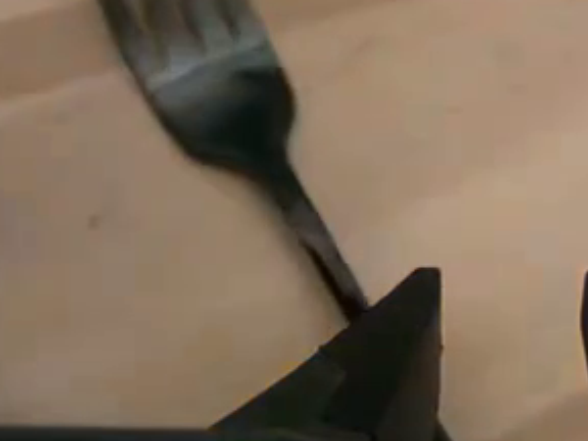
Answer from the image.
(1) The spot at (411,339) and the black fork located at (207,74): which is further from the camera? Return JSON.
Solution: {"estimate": "black fork located at (207,74)"}
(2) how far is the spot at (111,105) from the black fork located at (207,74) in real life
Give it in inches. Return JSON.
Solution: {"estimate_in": 0.8}
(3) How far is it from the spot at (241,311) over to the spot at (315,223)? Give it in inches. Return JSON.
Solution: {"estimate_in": 0.9}
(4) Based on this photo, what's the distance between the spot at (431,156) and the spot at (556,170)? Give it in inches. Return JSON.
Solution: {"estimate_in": 1.3}
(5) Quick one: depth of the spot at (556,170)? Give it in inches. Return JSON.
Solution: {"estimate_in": 6.0}
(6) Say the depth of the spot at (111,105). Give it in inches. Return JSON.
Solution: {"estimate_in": 5.4}
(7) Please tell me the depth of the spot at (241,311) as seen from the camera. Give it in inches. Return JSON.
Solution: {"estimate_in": 5.3}
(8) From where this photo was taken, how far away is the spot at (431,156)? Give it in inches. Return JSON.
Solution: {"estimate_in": 5.8}
